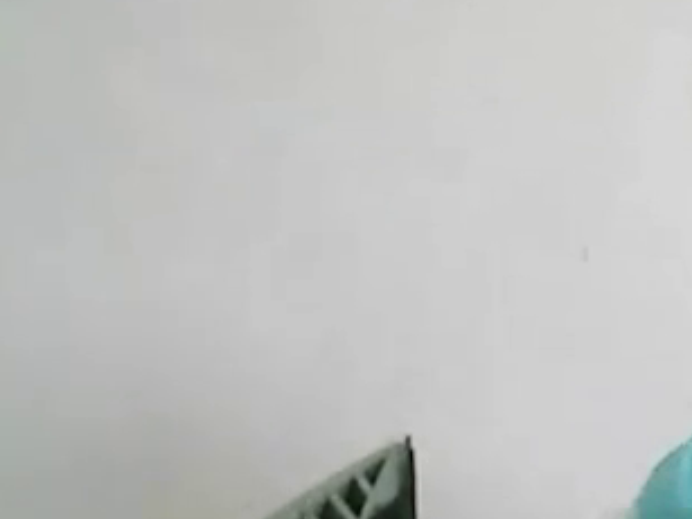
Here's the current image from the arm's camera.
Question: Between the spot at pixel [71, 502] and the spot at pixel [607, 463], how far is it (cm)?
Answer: 17.7 centimeters

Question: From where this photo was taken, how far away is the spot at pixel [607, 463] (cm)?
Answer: 33.9 centimeters

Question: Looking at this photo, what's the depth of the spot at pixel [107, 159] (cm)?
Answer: 39.9 centimeters

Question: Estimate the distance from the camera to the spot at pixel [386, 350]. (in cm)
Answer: 36.1 centimeters

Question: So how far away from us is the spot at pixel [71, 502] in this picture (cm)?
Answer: 34.5 centimeters

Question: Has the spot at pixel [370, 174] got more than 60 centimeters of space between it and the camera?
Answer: Nope

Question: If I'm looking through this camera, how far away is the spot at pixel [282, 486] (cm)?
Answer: 34.3 centimeters

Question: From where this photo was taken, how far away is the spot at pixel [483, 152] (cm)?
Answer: 39.3 centimeters

